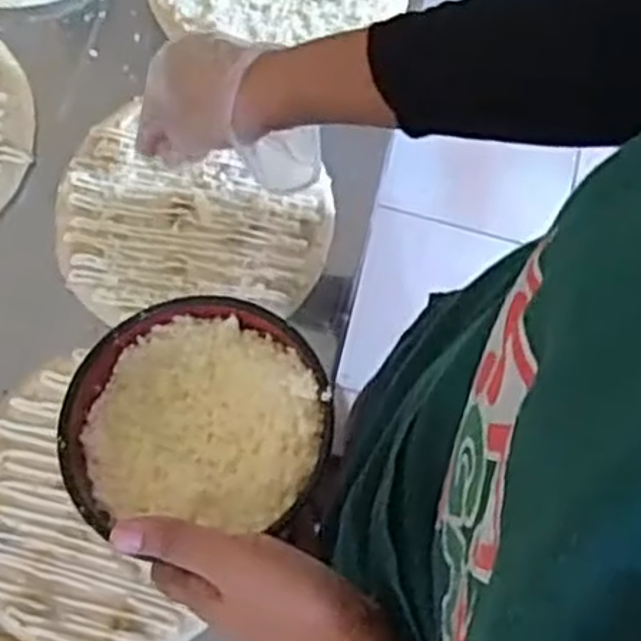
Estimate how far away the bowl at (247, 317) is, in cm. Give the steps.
Edges: (58, 419), (334, 419)
Actual span ≈ 15.0 cm
Span in pixels = 334 − 58 = 276 px
Focal length ≈ 900 px
Distance from the camera = focal length × actual span / span in pixels = 900 × 15.0 / 276 = 48.9 cm
